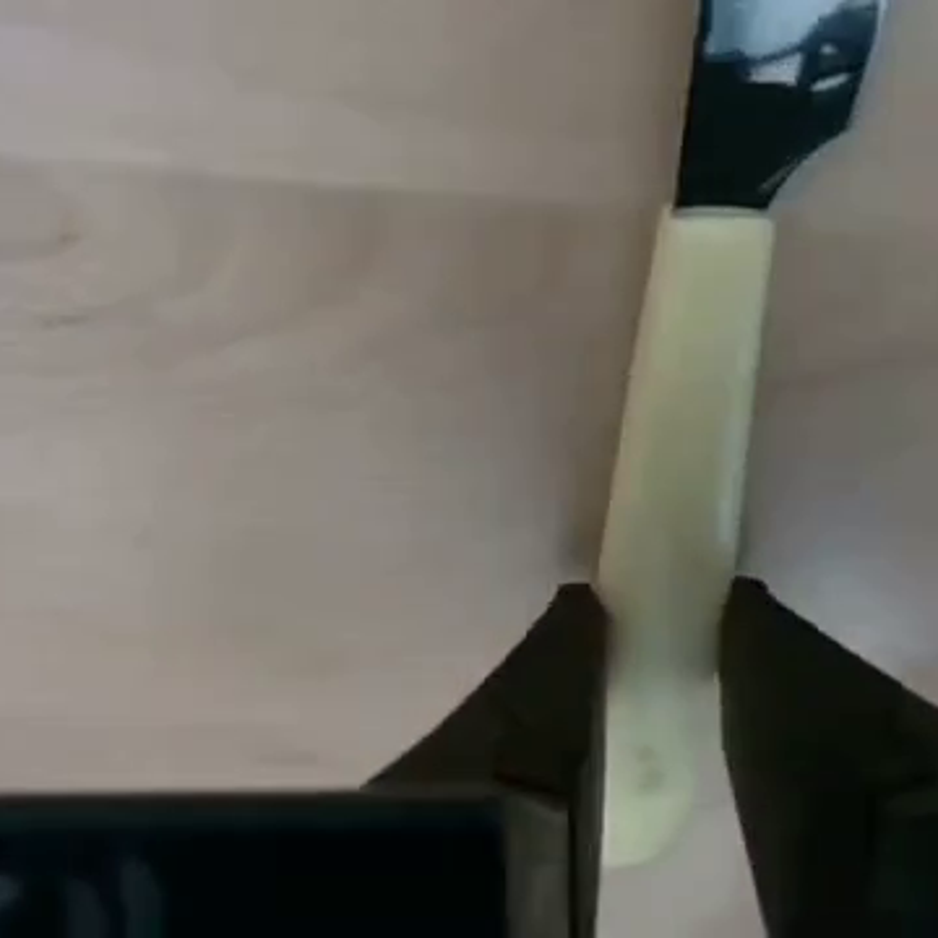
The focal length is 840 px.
Q: What lateral and vertical jog brings the TCP onto the line toward the knife? Give it in cm. Digits only. Use signs: + is right and up.
A: [0.8, 6.4]
Q: For alignment with the pale handle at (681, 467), how much vertical motion in the tool frame does the gripper need? Give it in cm. Digits only. Count up as positive.
A: 2.3
Q: Find the left/right offset of the pale handle relative to the tips of the gripper. Give it in cm. Digits only. Positive means right.
A: 0.2
Q: Work out how far the knife is from the camera's viewpoint. Give it in cm. Digits only.
A: 7.0
